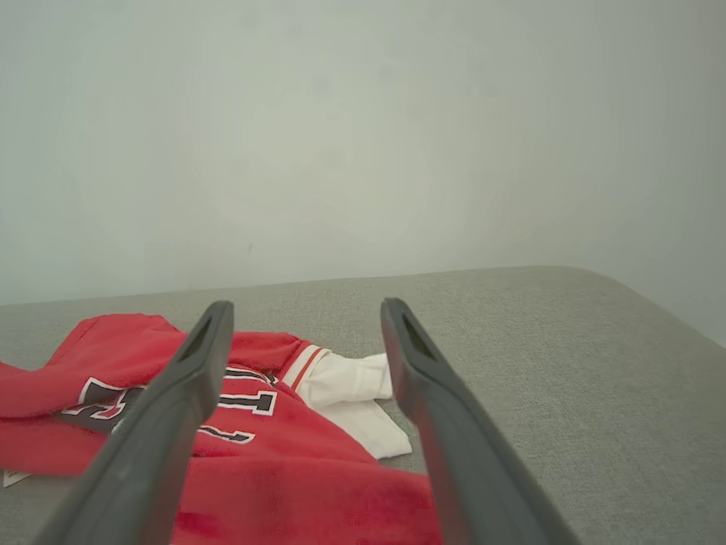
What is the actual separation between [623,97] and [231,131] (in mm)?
564

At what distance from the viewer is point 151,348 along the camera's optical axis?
23.7 centimetres

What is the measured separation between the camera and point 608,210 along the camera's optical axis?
2.060 feet

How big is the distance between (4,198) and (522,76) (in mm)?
831

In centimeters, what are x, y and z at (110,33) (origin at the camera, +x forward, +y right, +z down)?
(49.3, -35.1, -33.5)

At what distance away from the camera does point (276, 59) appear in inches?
20.62

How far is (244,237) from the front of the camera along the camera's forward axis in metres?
0.606

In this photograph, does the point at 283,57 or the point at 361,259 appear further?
the point at 361,259

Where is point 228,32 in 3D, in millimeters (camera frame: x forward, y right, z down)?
(507, -183, -329)

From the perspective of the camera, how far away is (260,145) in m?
0.560

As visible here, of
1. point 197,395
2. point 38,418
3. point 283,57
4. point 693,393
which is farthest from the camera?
point 283,57

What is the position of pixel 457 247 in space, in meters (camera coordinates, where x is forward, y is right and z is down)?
(0.636, 0.154, -0.040)

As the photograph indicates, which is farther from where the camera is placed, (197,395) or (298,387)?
(298,387)

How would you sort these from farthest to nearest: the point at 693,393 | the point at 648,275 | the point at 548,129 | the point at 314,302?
the point at 648,275
the point at 548,129
the point at 314,302
the point at 693,393

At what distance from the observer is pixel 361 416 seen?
0.245 m

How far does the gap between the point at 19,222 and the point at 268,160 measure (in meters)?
0.451

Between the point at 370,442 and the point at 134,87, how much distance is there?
58.4 cm

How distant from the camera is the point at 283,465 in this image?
15.0 cm

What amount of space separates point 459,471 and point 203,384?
56 mm

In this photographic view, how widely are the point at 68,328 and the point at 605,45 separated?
30.24 inches

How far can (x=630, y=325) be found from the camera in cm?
36.2

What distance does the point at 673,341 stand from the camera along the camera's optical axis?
13.33 inches

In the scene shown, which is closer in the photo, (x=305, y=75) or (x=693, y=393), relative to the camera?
(x=693, y=393)
